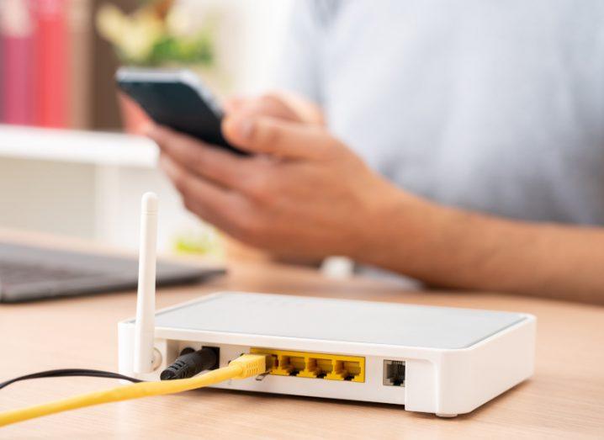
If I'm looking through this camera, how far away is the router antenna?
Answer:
23.9 inches
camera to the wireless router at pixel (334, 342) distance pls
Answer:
23.9 inches
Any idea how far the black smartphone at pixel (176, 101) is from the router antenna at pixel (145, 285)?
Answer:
11.8 inches
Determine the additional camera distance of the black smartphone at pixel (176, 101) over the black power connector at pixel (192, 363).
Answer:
10.8 inches
